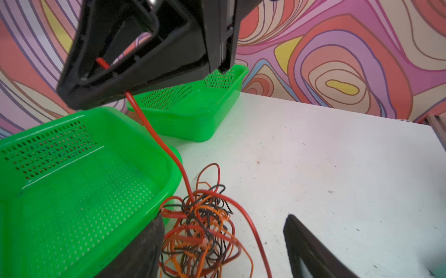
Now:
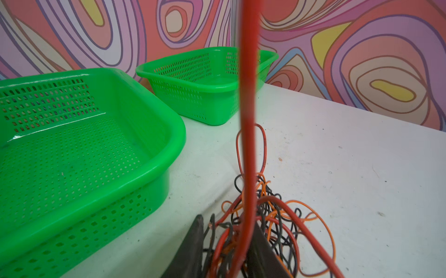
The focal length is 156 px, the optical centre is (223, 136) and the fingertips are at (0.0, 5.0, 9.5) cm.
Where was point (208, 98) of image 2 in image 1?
[194, 121]
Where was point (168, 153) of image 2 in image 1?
[173, 183]
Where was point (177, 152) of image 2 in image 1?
[179, 179]
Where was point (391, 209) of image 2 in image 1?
[337, 187]
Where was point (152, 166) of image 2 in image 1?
[163, 195]
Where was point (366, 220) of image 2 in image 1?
[320, 198]
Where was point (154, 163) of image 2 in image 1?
[163, 193]
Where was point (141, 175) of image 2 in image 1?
[156, 204]
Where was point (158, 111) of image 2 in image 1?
[156, 146]
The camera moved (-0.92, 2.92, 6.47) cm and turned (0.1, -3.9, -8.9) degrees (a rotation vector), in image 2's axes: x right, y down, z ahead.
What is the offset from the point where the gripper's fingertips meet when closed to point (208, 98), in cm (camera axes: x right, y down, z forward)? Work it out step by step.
Same point in image 1: (194, 121)
Lens distortion: small
Corrected for the turn = (194, 121) rotated by (-0.1, 3.9, 8.9) degrees = (207, 118)
Parallax in y = 118 - 98 = 20 px
Pixels from centre = 118 - 136 = -18 px
Depth = (focal length * move down - pixels from centre * move ahead) / parallax = (156 * 2.92 - (-18) * 6.47) / 20 = (455.52 - (-116.46)) / 20 = 571.98 / 20 = 28.6 cm
Right of the camera ≈ -2.8 cm
Down from the camera ≈ -6.6 cm
From the fingertips = (right, down, depth) - fingertips = (-2.8, -6.6, 28.6) - (0.0, 5.0, 9.5) = (-2.8, -11.6, 19.1) cm
Would closing now pinch that exact spot? no
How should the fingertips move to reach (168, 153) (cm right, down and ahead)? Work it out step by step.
Same point in image 1: (173, 183)
Lens distortion: small, but non-square pixels can throw off triangulation
Estimated depth ≈ 13.8 cm
Right of the camera = (x - centre x) * depth / focal length = (168 - 223) * 13.8 / 156 = -4.9 cm
Down from the camera = (y - centre y) * depth / focal length = (153 - 136) * 13.8 / 156 = 1.5 cm
From the fingertips = (right, down, depth) - fingertips = (-4.9, 1.5, 13.8) - (0.0, 5.0, 9.5) = (-4.9, -3.5, 4.3) cm
Would closing now pinch that exact spot? no
